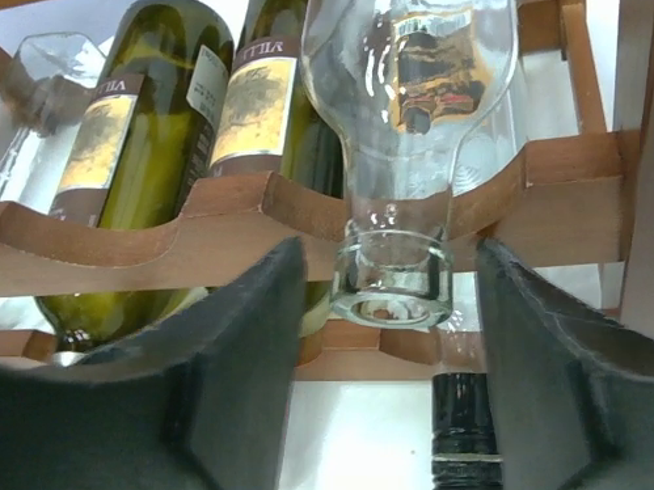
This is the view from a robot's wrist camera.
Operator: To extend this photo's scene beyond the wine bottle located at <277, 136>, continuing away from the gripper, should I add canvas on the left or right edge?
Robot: left
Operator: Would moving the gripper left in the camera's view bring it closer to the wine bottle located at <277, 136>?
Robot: yes
